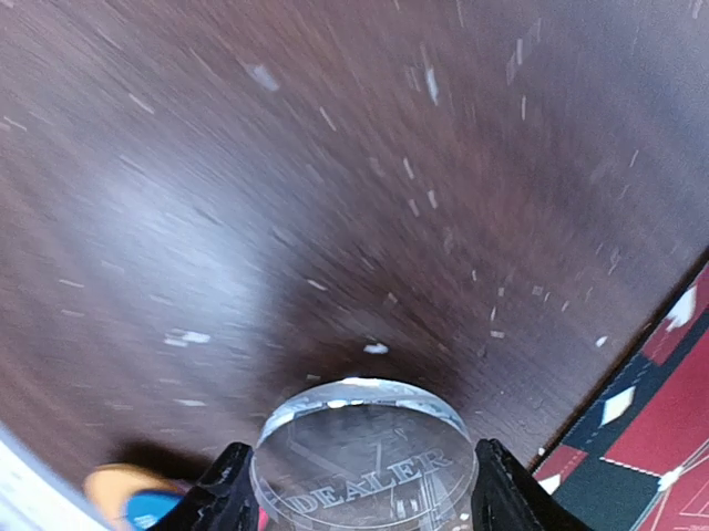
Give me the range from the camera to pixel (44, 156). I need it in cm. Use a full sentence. Pixel (44, 156) sits 8.4 cm from the camera.
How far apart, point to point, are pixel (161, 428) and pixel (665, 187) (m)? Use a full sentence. The distance of pixel (161, 428) from pixel (665, 187) is about 0.183 m.
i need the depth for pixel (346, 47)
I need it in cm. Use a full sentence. From where the picture was taken, pixel (346, 47) is about 8.0 cm away.
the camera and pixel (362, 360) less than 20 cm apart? yes
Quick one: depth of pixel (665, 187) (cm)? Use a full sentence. The camera sees pixel (665, 187) at a depth of 9.0 cm.
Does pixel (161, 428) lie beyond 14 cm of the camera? no
